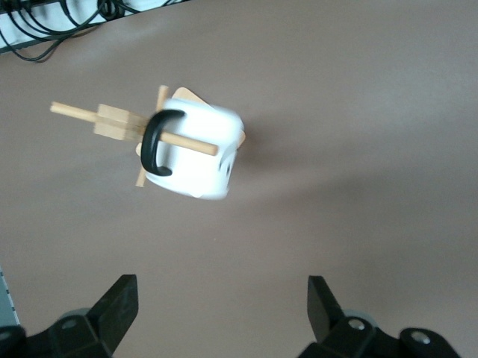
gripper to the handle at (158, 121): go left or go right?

Left, that's it.

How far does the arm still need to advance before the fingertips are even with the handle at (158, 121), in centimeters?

10.2 centimeters.

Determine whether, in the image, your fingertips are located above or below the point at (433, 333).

In the image, the fingertips are above the point at (433, 333).

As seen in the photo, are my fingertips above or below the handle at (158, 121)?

The fingertips appear below the handle at (158, 121) in the photo.

